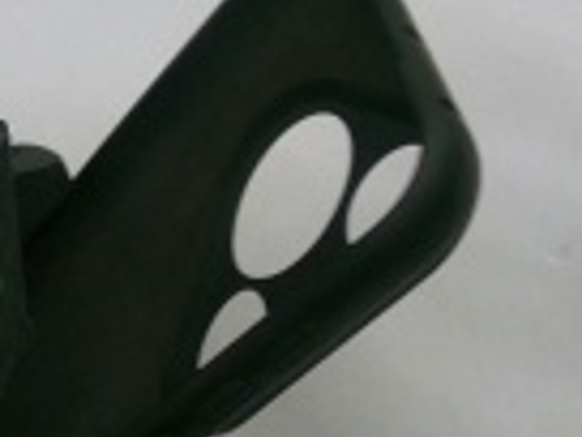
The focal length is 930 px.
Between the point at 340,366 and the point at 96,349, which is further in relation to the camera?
the point at 340,366

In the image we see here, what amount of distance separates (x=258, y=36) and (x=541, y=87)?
145mm

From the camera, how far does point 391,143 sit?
0.129 metres

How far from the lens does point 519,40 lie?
0.986ft

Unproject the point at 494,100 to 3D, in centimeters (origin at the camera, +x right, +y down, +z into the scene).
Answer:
(6.3, -3.7, 29.1)

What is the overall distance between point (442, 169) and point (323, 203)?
184mm

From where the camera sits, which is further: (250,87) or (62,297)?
(62,297)

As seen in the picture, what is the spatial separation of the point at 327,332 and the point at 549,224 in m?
0.157

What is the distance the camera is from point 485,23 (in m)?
0.310

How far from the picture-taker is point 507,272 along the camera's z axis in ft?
0.841

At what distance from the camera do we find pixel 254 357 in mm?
124

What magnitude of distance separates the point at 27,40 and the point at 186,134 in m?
0.255

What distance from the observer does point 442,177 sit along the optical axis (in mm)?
108

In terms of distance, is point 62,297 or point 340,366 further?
point 340,366

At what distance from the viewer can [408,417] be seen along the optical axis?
0.243 m

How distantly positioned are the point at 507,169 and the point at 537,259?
0.032 m

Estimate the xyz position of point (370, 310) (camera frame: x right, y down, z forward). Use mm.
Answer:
(10, 11, 115)

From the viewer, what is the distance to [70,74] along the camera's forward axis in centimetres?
37.8

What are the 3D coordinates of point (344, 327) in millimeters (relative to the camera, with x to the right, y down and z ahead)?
(7, 14, 117)

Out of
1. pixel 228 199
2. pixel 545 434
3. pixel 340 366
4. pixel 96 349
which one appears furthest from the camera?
pixel 340 366

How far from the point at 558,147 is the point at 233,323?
155 millimetres

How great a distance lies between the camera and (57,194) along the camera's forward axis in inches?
7.74

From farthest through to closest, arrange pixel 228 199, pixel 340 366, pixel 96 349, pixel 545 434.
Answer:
pixel 340 366 > pixel 545 434 > pixel 96 349 > pixel 228 199
